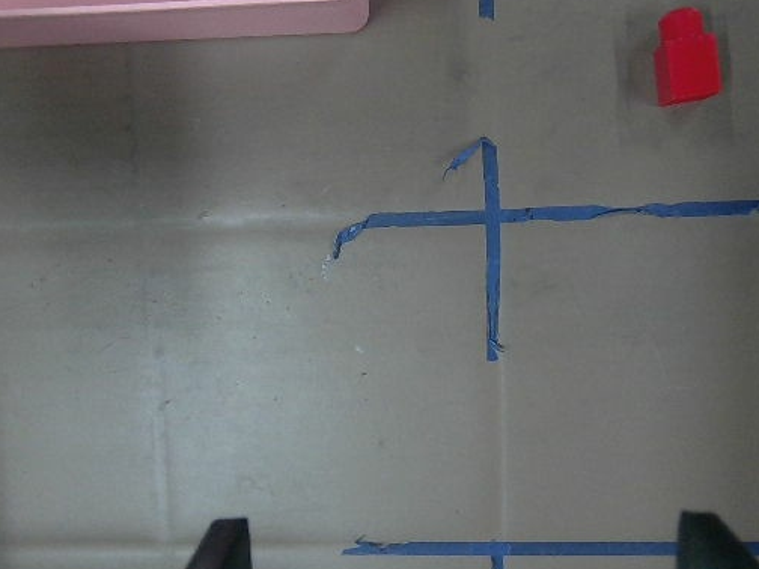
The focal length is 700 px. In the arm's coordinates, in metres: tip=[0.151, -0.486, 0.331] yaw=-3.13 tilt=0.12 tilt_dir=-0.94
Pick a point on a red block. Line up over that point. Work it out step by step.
Red block: pixel (687, 53)
Going straight down, the gripper lands at: (460, 351)
Offset right in the image ≈ 0.147 m
Offset up in the image ≈ 0.190 m
Image right, in the arm's axes = (cos(yaw), sin(yaw)) = (cos(-3.13), sin(-3.13)) = (-1.000, -0.012)
Image up, in the arm's axes = (-sin(yaw), cos(yaw)) = (0.012, -1.000)
Move = offset right × image right + offset up × image up = 0.147 × (-1.000, -0.012) + 0.190 × (0.012, -1.000) = (-0.145, -0.192) m
Goal = tip + move = (0.151, -0.486) + (-0.145, -0.192) = (0.006, -0.678) m
Distance to move = √((-0.145)² + (-0.192)²) = 0.241 m
Lined up before moving (within 0.02 m)? 0.241 ≥ 0.02, so no
